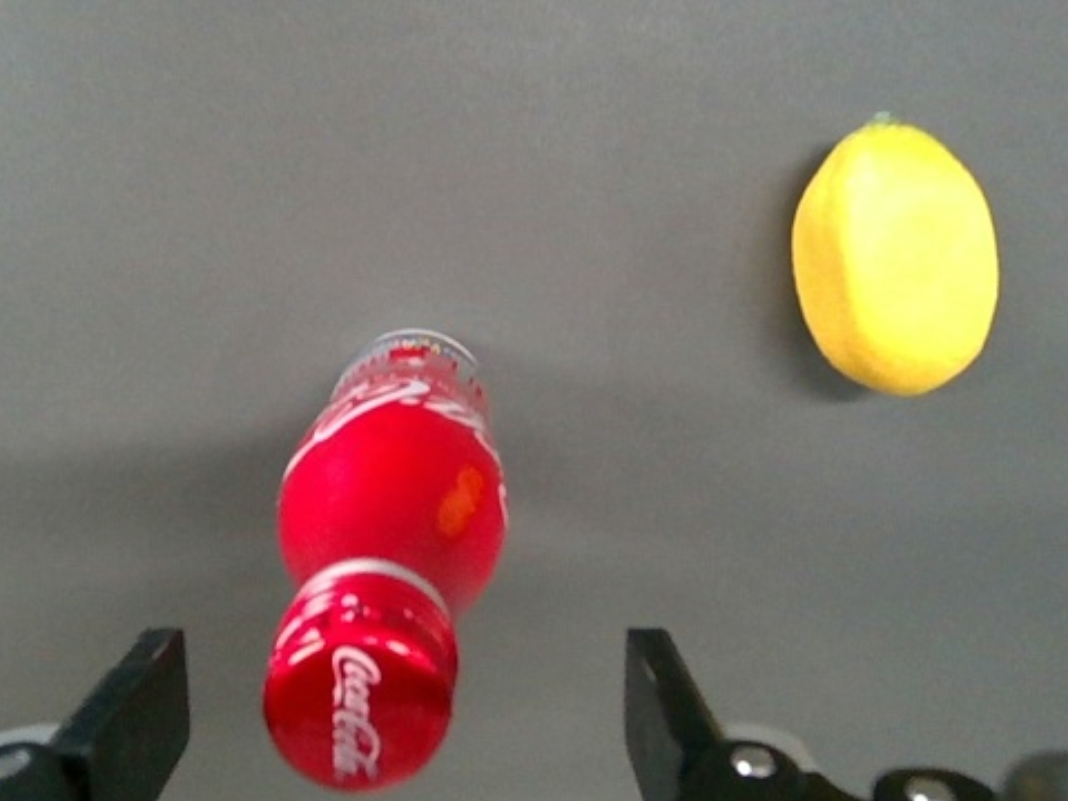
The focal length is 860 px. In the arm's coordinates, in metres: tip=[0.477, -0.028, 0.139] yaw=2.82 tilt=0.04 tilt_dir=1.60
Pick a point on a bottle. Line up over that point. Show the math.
Bottle: pixel (391, 514)
Spot straight below the gripper: (395, 653)
Offset right in the picture ≈ 0.001 m
Offset up in the picture ≈ 0.027 m
Picture right, in the arm's axes = (cos(yaw), sin(yaw)) = (cos(2.82), sin(2.82)) = (-0.949, 0.316)
Picture up, in the arm's axes = (-sin(yaw), cos(yaw)) = (-0.316, -0.949)
Move = offset right × picture right + offset up × picture up = 0.001 × (-0.949, 0.316) + 0.027 × (-0.316, -0.949) = (-0.009, -0.025) m
New position = tip + move = (0.477, -0.028) + (-0.009, -0.025) = (0.468, -0.053) m
Distance to move = √((-0.009)² + (-0.025)²) = 0.027 m
Lined up to begin with (within 0.02 m)? 0.027 ≥ 0.02, so no
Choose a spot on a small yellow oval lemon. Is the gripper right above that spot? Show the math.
Small yellow oval lemon: pixel (892, 233)
Spot straight below the gripper: (395, 653)
Offset right in the picture ≈ 0.143 m
Offset up in the picture ≈ 0.070 m
Picture right, in the arm's axes = (cos(yaw), sin(yaw)) = (cos(2.82), sin(2.82)) = (-0.949, 0.316)
Picture up, in the arm's axes = (-sin(yaw), cos(yaw)) = (-0.316, -0.949)
Move = offset right × picture right + offset up × picture up = 0.143 × (-0.949, 0.316) + 0.070 × (-0.316, -0.949) = (-0.158, -0.021) m
New position = tip + move = (0.477, -0.028) + (-0.158, -0.021) = (0.319, -0.049) m
Distance to move = √((-0.158)² + (-0.021)²) = 0.159 m
Lined up (within 0.02 m)? 0.159 ≥ 0.02, so no
